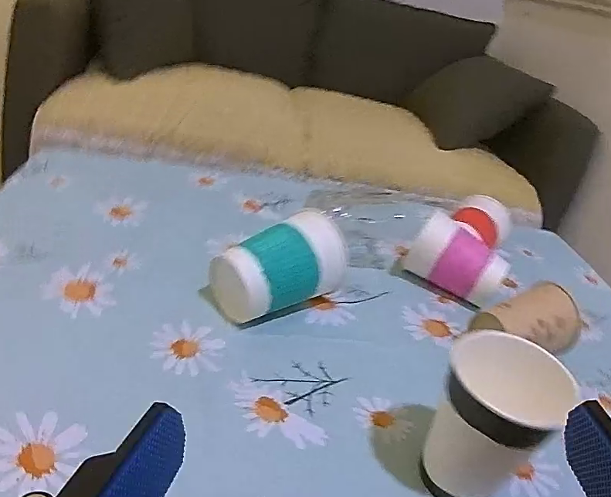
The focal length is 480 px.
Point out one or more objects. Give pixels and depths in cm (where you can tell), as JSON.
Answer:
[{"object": "red-sleeved cup", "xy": [480, 219], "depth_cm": 51.4}, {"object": "teal-sleeved cup", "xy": [280, 264], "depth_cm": 35.1}, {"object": "brown paper cup", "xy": [531, 316], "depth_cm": 36.0}, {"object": "black band", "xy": [492, 427]}, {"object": "pink-sleeved cup", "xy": [457, 260], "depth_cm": 44.1}]

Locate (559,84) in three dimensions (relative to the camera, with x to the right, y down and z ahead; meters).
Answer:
(0.695, -0.475, 1.148)

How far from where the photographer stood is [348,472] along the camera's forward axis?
26.1cm

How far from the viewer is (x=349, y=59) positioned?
1.351 meters

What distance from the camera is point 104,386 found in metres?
0.277

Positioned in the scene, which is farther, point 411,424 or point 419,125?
point 419,125

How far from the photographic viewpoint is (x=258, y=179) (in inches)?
24.21

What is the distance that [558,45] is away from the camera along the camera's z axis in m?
1.158

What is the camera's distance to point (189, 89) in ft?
3.286

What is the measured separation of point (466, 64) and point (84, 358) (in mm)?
1254

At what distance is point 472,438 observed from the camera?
0.220 m

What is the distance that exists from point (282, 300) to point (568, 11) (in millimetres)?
1314

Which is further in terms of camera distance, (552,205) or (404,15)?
(404,15)

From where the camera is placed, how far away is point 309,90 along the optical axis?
1.292 metres

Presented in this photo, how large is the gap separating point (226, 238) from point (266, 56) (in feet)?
3.269

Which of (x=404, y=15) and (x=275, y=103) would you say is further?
(x=404, y=15)

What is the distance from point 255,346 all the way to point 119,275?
13.4 centimetres

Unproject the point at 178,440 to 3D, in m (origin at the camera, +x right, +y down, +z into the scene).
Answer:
(-0.033, 0.047, 0.111)
